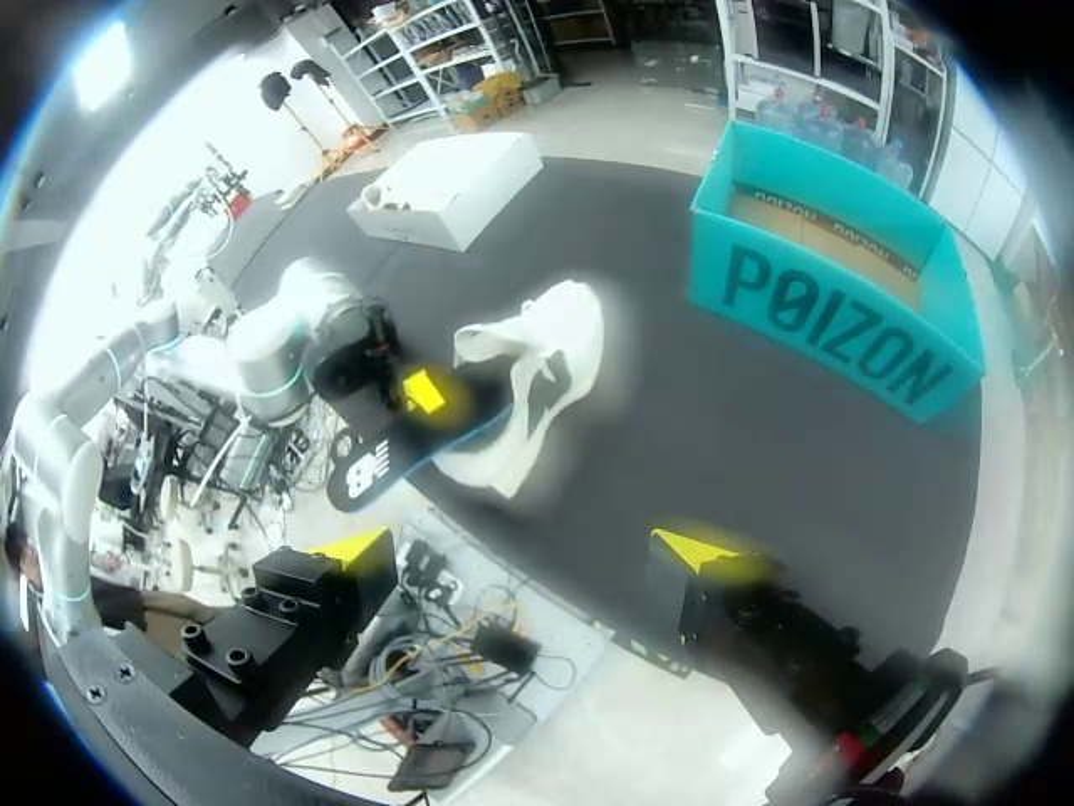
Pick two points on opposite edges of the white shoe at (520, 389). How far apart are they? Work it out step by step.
Physical size ~ 22.2 cm
Opposite edges: (502, 493), (536, 302)
Size in pixels = sqrt((536 - 502)**2 + (493 - 302)**2) = 194 px
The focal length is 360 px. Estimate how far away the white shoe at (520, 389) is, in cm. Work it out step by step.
Distance = focal length * physical size / size in pixels = 360 * 22.2 / 194 = 41.2 cm
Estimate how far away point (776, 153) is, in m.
0.33
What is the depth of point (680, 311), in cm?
42.4
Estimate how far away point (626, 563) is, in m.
0.34
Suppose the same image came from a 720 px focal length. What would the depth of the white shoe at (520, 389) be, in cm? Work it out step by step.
Distance = focal length * physical size / size in pixels = 720 * 22.2 / 194 = 82.4 cm
